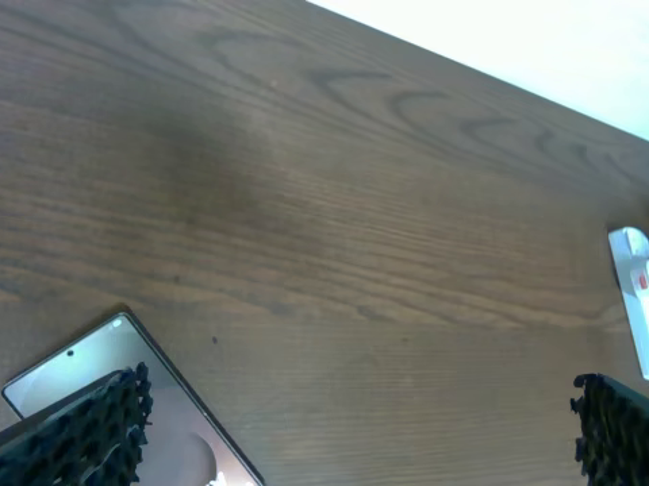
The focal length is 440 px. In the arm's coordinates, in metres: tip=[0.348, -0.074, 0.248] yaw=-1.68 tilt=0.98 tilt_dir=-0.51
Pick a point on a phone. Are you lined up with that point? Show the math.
Phone: at (191, 452)
Spot straight below the gripper: (188, 421)
Error right in the image ≈ 0.005 m
Error up in the image ≈ -0.020 m
Image right, in the arm's axes = (cos(yaw), sin(yaw)) = (cos(-1.68), sin(-1.68)) = (-0.109, -0.994)
Image up, in the arm's axes = (-sin(yaw), cos(yaw)) = (0.994, -0.109)
Move = error right × image right + error up × image up = 0.005 × (-0.109, -0.994) + (-0.020) × (0.994, -0.109) = (-0.020, -0.003) m
Goal = tip + move = (0.348, -0.074) + (-0.020, -0.003) = (0.328, -0.077) m
Length of the move = √((-0.020)² + (-0.003)²) = 0.02022 m
Lined up (within 0.02 m)? 0.02022 ≥ 0.02, so no
